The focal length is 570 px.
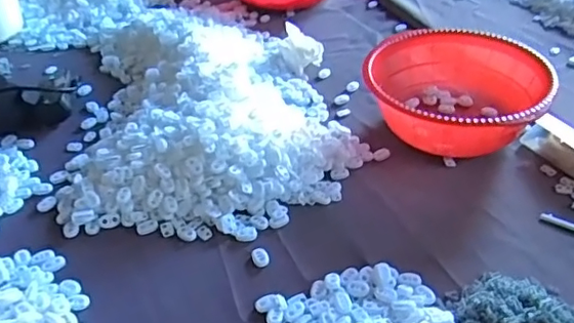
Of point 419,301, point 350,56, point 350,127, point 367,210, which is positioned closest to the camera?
point 419,301

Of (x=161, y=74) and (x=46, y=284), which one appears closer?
(x=46, y=284)

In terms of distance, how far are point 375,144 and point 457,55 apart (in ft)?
0.718

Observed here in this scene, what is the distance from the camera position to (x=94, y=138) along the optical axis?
0.790 meters

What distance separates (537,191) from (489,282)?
17.6 centimetres

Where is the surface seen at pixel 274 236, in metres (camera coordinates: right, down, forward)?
(-0.012, 0.081, 0.623)

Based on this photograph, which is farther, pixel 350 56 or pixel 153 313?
pixel 350 56

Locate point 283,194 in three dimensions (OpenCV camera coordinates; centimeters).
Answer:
(-0.2, 3.7, 66.1)

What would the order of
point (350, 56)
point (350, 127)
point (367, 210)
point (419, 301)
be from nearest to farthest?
point (419, 301) → point (367, 210) → point (350, 127) → point (350, 56)

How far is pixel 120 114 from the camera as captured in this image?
2.716ft

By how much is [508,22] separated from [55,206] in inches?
31.93

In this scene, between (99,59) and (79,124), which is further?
(99,59)

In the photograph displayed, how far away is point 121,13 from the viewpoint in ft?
3.657

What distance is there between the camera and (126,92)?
0.867 metres

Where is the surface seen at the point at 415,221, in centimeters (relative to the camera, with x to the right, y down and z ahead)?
(14.4, 6.7, 62.5)

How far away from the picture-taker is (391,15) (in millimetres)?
1104

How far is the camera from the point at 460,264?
1.885ft

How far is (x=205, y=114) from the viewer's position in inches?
28.37

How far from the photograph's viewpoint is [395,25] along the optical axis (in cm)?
104.4

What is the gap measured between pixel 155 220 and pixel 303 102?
0.295m

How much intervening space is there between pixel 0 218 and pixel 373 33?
0.664 m

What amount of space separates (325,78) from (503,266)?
1.447ft

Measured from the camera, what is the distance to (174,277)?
589mm
